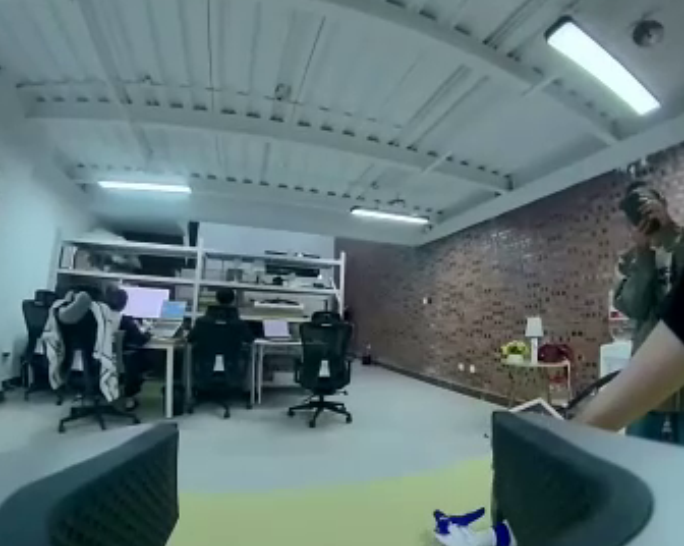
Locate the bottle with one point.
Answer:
(471, 534)

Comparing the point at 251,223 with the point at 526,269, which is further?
the point at 251,223

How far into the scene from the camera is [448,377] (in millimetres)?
4236

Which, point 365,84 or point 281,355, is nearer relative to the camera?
point 365,84

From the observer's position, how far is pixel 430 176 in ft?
12.33

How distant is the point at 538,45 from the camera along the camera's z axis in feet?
5.43

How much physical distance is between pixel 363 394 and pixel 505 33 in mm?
4034

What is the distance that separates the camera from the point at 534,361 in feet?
7.13

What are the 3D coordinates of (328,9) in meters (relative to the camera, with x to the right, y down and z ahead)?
(-0.074, -1.492, 1.425)

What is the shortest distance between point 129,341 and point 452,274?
13.587 feet

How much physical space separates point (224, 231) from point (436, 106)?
3840 millimetres

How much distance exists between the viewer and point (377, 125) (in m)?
2.81

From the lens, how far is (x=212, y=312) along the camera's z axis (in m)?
2.80

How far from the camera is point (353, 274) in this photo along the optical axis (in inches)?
296.10

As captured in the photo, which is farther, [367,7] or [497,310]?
[497,310]

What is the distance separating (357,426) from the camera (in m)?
2.73

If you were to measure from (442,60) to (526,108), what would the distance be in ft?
3.26

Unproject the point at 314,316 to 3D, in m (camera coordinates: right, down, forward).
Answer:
(-0.269, 0.430, 2.982)
